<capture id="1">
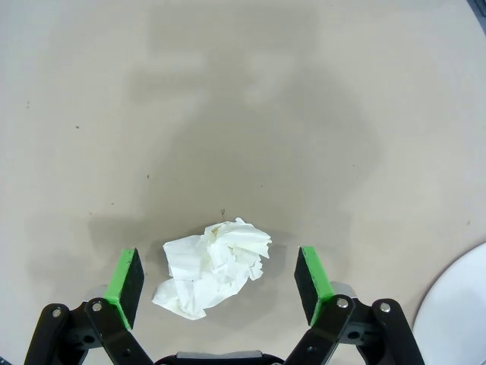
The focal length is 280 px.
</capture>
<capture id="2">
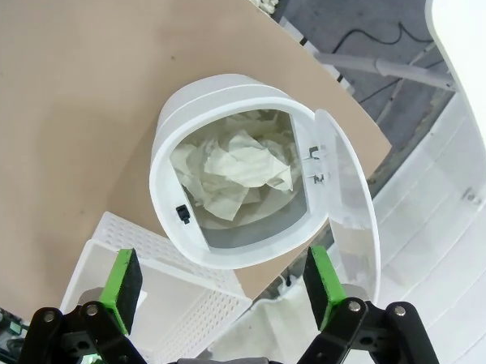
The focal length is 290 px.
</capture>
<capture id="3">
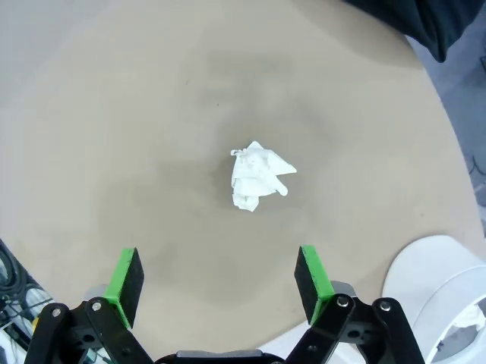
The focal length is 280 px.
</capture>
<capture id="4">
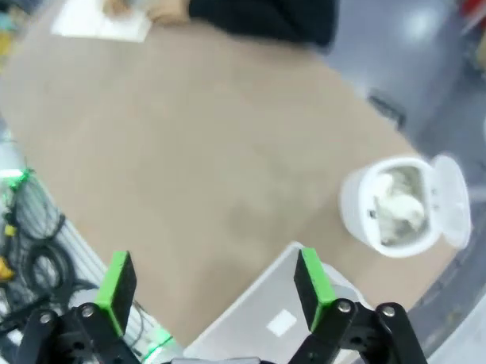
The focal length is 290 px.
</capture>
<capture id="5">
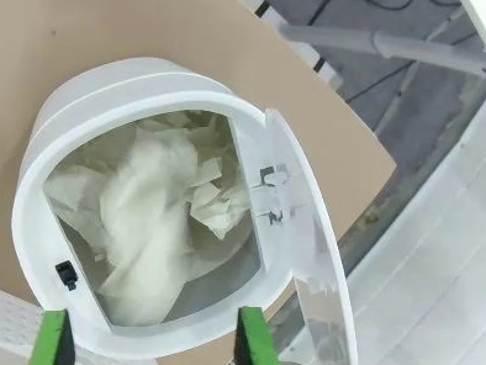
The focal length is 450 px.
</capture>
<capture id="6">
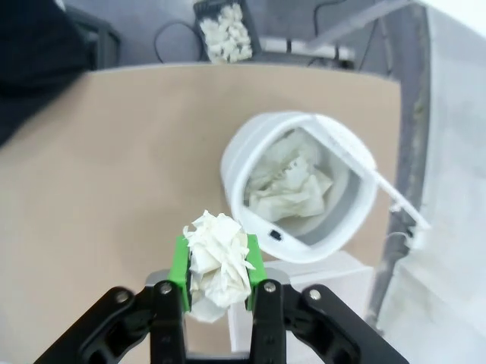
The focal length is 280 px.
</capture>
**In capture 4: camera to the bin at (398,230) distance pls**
40.5cm

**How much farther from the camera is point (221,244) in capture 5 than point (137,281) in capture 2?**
14.2cm

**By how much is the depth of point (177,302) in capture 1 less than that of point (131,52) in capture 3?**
10.7cm

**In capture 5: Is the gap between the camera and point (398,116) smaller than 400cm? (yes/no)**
yes

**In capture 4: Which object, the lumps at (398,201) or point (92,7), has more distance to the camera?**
point (92,7)

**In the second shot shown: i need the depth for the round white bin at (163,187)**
19.0cm

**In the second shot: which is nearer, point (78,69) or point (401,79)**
point (78,69)

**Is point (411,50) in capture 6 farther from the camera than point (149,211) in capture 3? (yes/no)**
yes

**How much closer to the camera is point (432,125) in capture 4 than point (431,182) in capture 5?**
30.0cm

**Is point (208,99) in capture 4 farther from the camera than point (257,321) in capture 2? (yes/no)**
no

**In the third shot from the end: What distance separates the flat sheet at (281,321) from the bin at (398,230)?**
26.8cm

